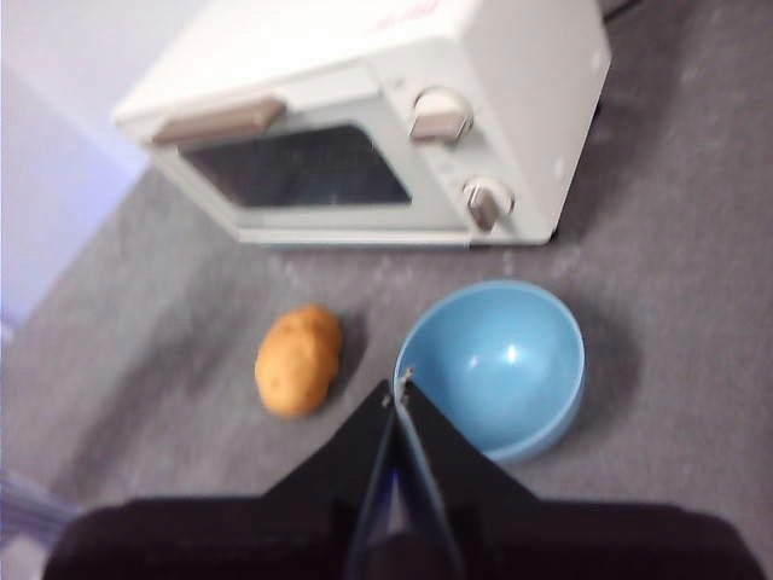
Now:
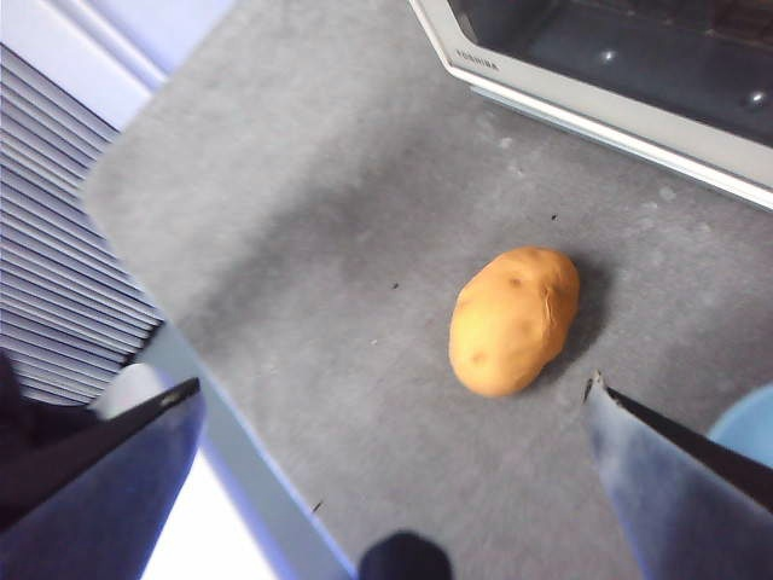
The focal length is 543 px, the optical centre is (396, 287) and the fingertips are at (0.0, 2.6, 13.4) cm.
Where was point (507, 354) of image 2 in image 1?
[291, 373]
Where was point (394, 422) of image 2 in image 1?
[238, 475]
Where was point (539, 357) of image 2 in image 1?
[317, 371]
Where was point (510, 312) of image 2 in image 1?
[287, 346]
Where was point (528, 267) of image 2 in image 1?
[295, 318]
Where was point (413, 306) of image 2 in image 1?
[241, 390]
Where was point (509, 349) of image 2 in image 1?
[291, 369]
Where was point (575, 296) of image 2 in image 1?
[336, 332]
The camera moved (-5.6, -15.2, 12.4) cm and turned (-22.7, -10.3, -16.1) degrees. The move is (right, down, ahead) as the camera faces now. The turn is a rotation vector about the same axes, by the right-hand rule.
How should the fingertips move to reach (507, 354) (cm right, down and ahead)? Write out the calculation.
Match in image 1: (291, 373)
Lens distortion: small
Without the rotation = (291, 373) rotated by (22.7, 10.3, 16.1) degrees = (399, 138)
Shift in y = 138 - 354 = -216 px
Pixels from centre = 138 - 287 = -149 px
Depth = (focal length × move down - pixels from centre × move ahead) / shift = (543 × (-15.2) - (-149) × 12.4) / (-216) = (-8253.6 - (-1847.6)) / (-216) = -6406 / (-216) = 29.7 cm
Right of the camera = (x - centre x) × depth / focal length = (507 - 396) × 29.7 / 543 = 6.1 cm
Down from the camera = (y - centre y) × depth / focal length = (354 - 287) × 29.7 / 543 = 3.7 cm
Offset = (right, down, depth) - fingertips = (6.1, 3.7, 29.7) - (0.0, 2.6, 13.4) = (6.1, 1.1, 16.3) cm
Between the fingers? no
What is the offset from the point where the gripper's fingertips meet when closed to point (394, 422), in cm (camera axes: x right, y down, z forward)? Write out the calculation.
Match in image 1: (238, 475)
Lens distortion: small
Without the rotation = (238, 475) rotated by (22.7, 10.3, 16.1) degrees = (331, 219)
Shift in y = 219 - 422 = -203 px
Pixels from centre = 219 - 287 = -68 px
Depth = (focal length × move down - pixels from centre × move ahead) / shift = (543 × (-15.2) - (-68) × 12.4) / (-203) = (-8253.6 - (-843.2)) / (-203) = -7410.4 / (-203) = 36.5 cm
Right of the camera = (x - centre x) × depth / focal length = (394 - 396) × 36.5 / 543 = -0.1 cm
Down from the camera = (y - centre y) × depth / focal length = (422 - 287) × 36.5 / 543 = 9.1 cm
Offset = (right, down, depth) - fingertips = (-0.1, 9.1, 36.5) - (0.0, 2.6, 13.4) = (-0.1, 6.5, 23.1) cm
Between the fingers? no
